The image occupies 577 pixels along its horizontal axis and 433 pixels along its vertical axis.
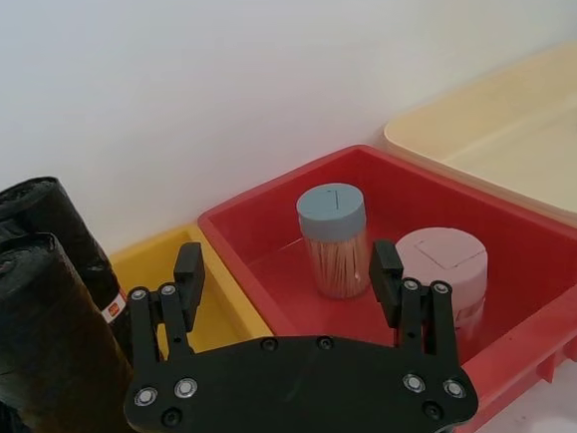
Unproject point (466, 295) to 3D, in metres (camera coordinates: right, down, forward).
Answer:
(0.093, 0.041, 0.207)

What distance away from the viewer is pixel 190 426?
0.09m

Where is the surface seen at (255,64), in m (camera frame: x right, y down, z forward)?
(-0.028, -0.128, 0.328)

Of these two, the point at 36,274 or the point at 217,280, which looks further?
the point at 217,280

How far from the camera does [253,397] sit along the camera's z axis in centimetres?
9.6

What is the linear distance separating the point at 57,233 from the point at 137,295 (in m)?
0.10

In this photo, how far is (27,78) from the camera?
25.1cm

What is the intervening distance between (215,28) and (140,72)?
6.9cm

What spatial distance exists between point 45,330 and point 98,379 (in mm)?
35

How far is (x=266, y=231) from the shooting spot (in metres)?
0.36

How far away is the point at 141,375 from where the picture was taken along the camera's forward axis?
102mm

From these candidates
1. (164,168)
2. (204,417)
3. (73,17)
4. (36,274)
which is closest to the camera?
(204,417)

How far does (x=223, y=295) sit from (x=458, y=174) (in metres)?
0.19

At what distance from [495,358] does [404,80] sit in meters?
0.30

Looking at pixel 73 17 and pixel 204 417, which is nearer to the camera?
pixel 204 417

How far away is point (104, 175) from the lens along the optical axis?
296 millimetres

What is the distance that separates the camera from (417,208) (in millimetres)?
327

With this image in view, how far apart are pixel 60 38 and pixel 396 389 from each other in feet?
0.94

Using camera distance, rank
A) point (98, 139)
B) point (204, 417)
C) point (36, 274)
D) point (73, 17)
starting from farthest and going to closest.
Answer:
1. point (98, 139)
2. point (73, 17)
3. point (36, 274)
4. point (204, 417)

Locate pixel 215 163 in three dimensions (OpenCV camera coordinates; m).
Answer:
(-0.064, -0.047, 0.341)

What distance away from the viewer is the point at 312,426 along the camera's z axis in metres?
0.09

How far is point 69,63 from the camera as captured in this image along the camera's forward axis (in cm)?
26.1

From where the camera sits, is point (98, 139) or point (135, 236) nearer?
point (98, 139)
